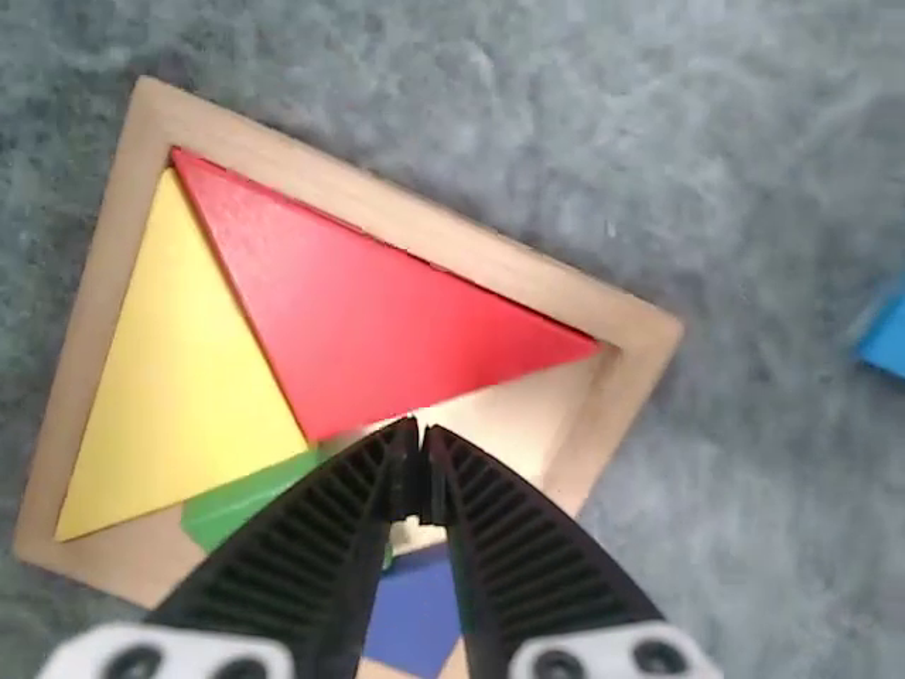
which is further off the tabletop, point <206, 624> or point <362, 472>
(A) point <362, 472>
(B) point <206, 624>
(B)
